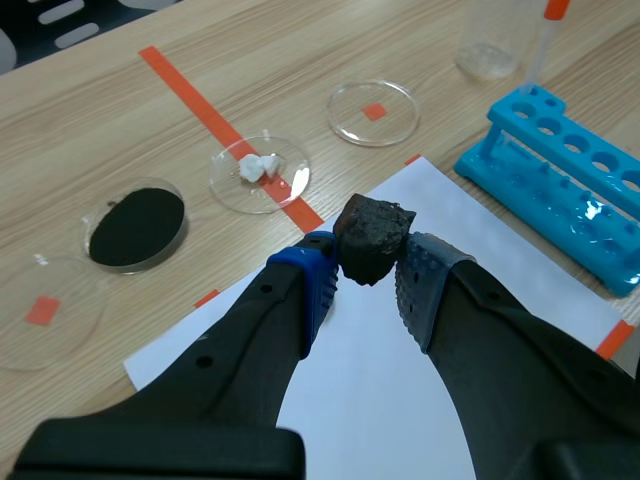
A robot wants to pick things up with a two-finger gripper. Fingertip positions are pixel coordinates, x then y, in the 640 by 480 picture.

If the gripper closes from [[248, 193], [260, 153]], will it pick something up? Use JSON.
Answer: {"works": true}

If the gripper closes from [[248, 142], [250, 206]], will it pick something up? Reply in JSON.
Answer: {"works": true}

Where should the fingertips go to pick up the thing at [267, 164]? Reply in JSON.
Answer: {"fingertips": [[225, 180], [296, 162]]}

